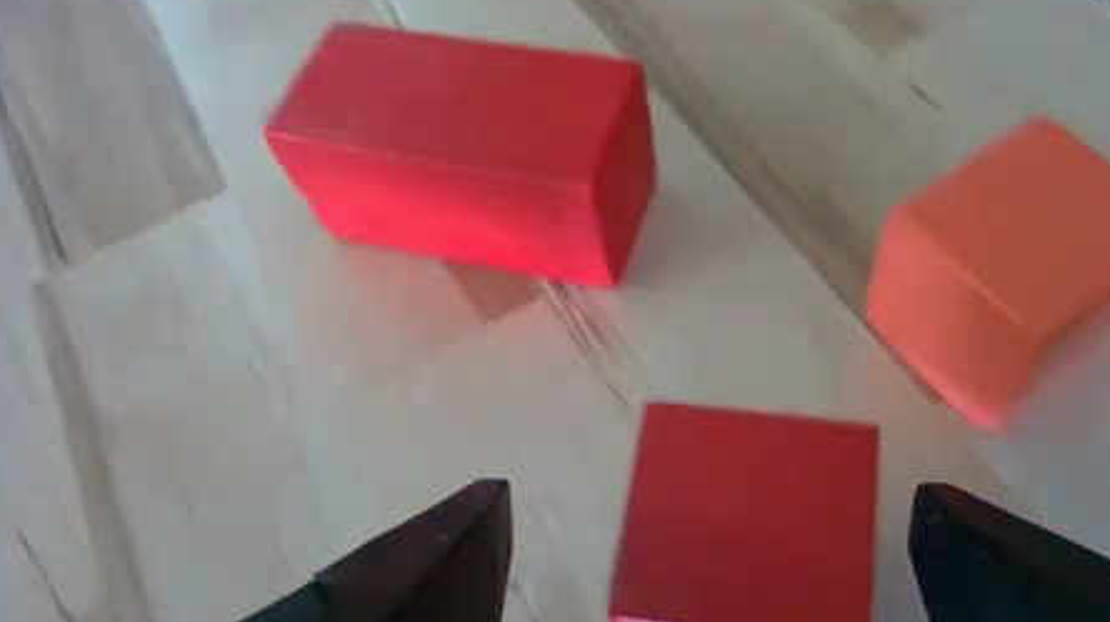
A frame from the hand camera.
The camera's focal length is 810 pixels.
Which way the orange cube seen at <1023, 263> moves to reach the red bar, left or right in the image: left.
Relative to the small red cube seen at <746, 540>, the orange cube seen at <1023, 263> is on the right in the image.
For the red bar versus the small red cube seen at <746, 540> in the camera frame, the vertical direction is up.
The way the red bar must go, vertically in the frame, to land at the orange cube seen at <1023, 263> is down.
